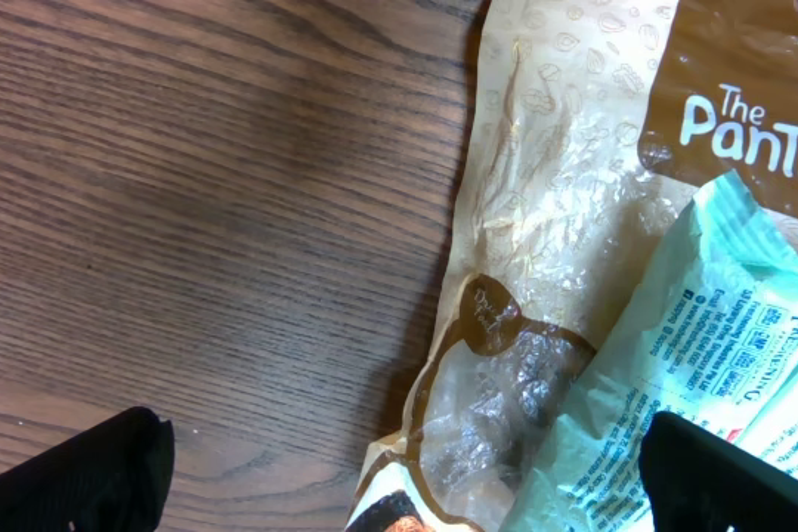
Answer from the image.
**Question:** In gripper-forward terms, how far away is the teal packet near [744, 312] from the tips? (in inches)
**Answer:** 0.3 inches in the pointing direction.

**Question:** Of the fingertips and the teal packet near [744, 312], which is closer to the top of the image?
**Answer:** The teal packet near [744, 312] is closer to the top edge than the fingertips.

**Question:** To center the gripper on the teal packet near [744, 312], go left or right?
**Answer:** Right, as far as I can tell.

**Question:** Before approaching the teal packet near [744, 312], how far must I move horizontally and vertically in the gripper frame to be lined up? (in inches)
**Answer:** The gripper should go 2.7 inches right and 1.0 inches up.

